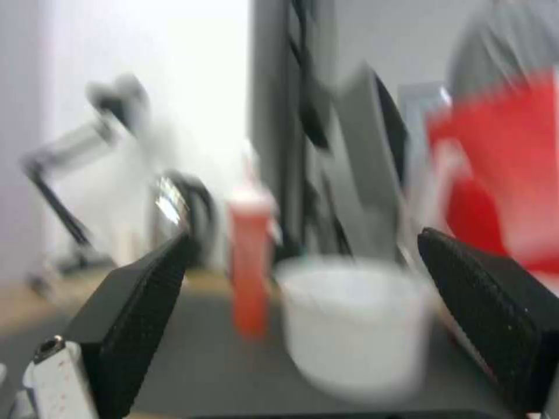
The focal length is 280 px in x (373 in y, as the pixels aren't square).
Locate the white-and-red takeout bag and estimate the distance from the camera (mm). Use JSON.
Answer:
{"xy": [501, 174], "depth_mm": 305}

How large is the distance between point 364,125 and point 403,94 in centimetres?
118.1

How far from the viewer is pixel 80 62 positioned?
108.1 cm

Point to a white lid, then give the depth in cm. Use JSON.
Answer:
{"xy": [251, 198], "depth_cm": 46.5}

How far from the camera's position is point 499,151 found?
30.6cm

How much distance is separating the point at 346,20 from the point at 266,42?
2457 mm

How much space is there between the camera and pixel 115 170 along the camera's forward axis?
1.058 meters

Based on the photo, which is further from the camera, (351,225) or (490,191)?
(351,225)

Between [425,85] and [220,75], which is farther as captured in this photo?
[425,85]

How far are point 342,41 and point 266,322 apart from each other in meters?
3.185

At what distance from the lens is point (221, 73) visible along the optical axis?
0.950 metres

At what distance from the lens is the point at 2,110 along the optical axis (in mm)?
1016

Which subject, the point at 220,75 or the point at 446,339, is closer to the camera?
the point at 446,339

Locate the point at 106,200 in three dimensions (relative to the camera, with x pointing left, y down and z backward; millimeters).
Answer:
(664, -27, -1071)

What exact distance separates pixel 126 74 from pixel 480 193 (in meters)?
1.133

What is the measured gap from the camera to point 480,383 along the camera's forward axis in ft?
1.025

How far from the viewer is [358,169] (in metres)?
2.034

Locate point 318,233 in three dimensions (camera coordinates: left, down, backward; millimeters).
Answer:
(-274, 131, -2055)

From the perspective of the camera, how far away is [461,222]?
361 mm
